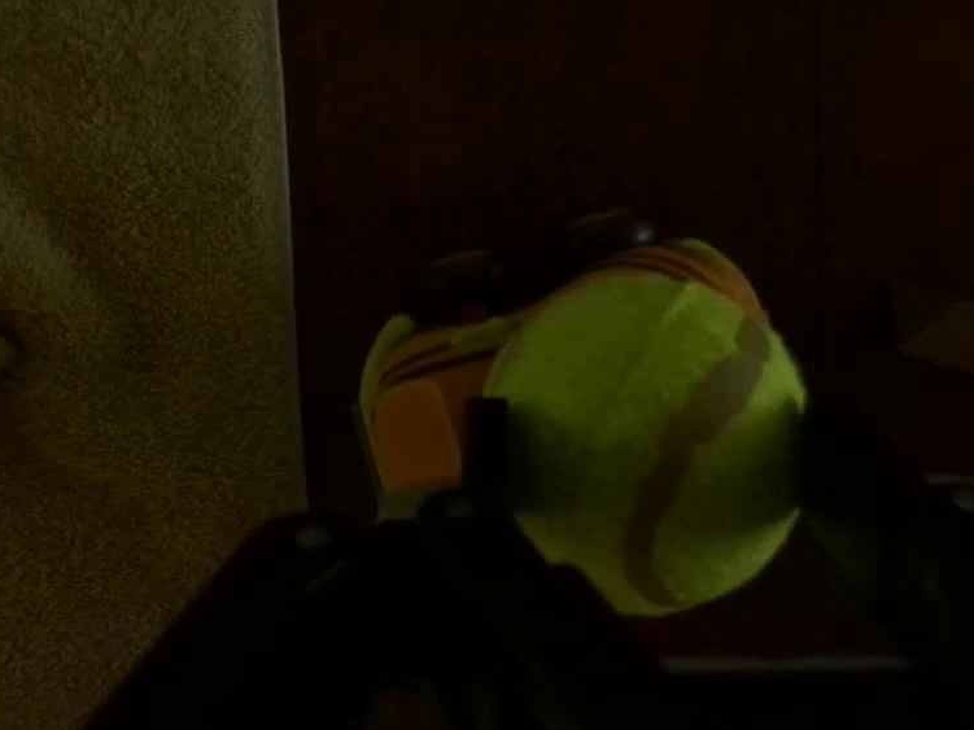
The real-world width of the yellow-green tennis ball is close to five centimetres.
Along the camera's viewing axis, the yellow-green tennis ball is sixteen centimetres out.
